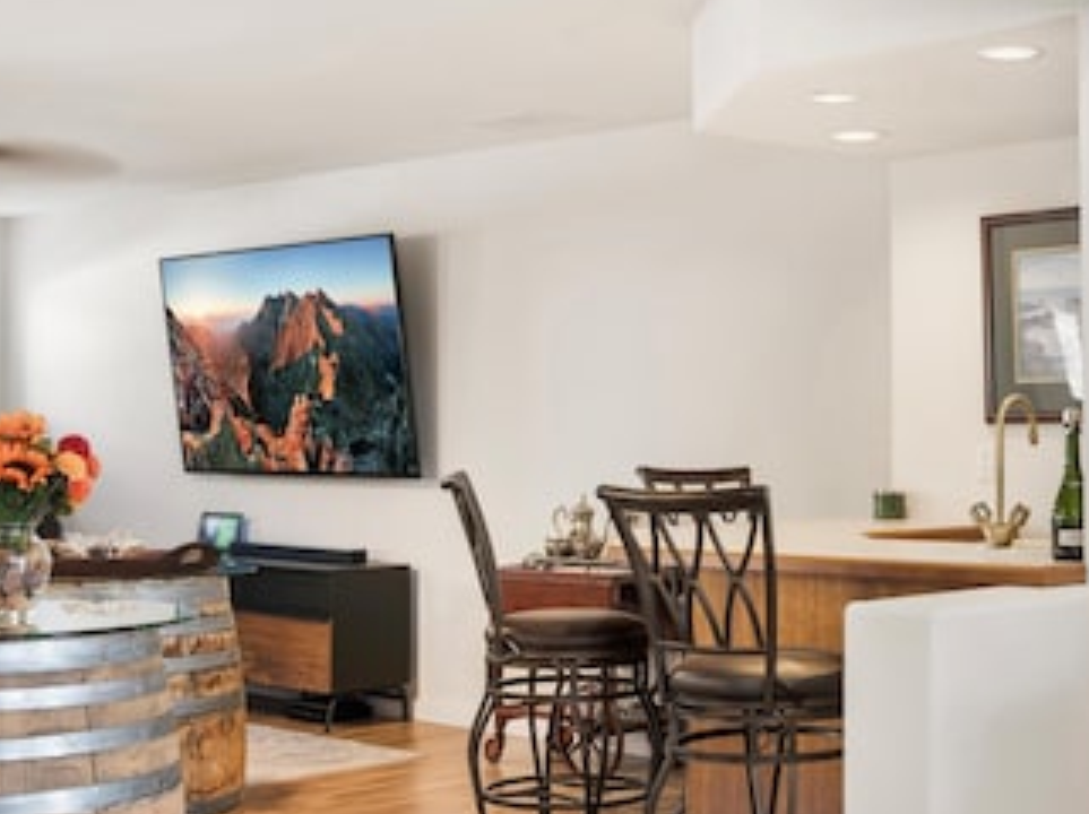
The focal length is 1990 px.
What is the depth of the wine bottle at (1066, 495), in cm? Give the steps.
Opposite edges: (1068, 411), (1068, 561)
True size ≈ 35.2 cm
Apparent size = 561 - 411 = 150 px
Distance = focal length · true size / apparent size = 1990 · 35.2 / 150 = 467.0 cm
